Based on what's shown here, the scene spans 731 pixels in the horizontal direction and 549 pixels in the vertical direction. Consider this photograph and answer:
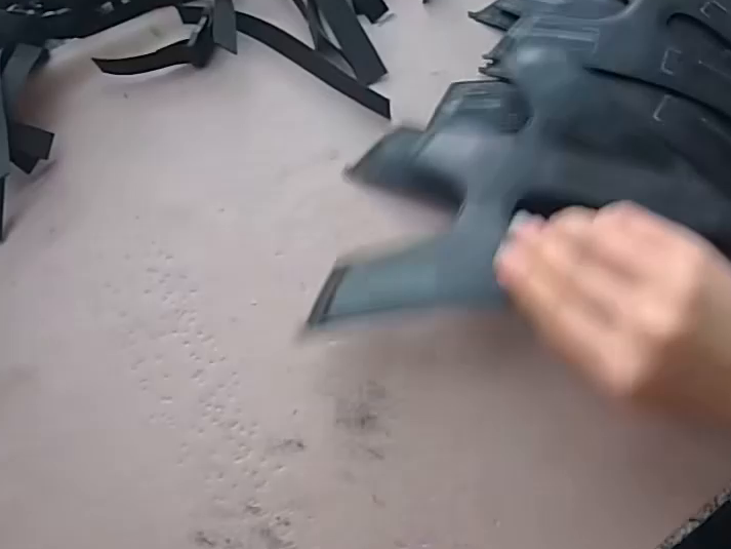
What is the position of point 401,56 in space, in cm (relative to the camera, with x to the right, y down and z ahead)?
(2.2, -15.0, 41.3)

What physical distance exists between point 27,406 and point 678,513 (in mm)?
390

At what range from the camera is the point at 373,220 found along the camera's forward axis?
36.5cm

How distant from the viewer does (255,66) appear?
0.422 metres

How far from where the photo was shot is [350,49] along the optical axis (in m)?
0.407

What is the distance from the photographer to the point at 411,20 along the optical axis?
1.396 feet

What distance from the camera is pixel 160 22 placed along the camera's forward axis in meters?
0.427

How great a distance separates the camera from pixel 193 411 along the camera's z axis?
336mm

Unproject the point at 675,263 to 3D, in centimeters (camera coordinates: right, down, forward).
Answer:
(12.3, -0.7, 23.0)

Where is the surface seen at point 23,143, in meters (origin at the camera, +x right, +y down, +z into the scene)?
(-0.234, -0.096, 0.379)

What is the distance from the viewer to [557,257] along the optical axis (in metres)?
0.268

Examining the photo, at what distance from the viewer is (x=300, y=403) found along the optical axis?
33.3 centimetres

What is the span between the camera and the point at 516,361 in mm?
331
